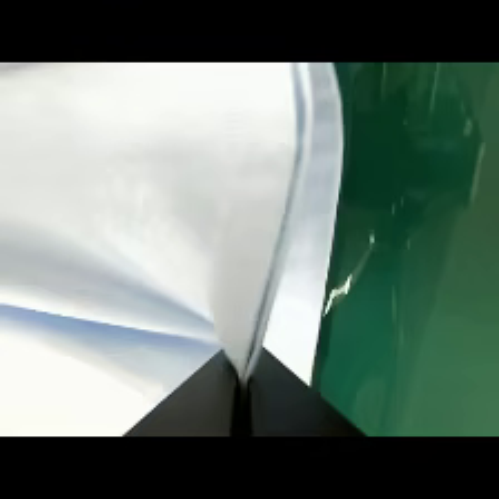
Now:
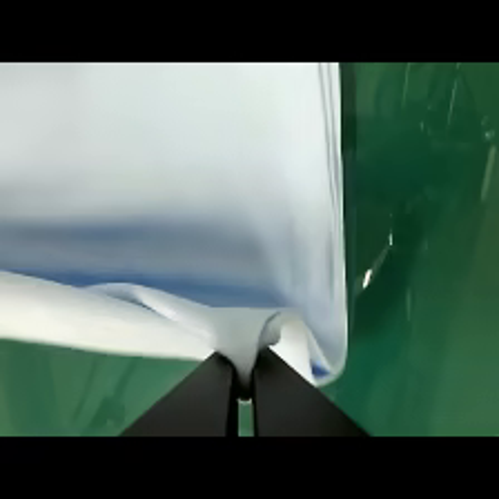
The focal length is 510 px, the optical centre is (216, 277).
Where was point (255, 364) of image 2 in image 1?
on the gripper
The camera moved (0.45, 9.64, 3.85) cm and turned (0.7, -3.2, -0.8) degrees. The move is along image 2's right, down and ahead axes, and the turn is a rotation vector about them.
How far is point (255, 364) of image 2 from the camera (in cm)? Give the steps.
Match in image 1: it moves with the camera, so can't triangulate
Estimated depth ≈ 14.4 cm
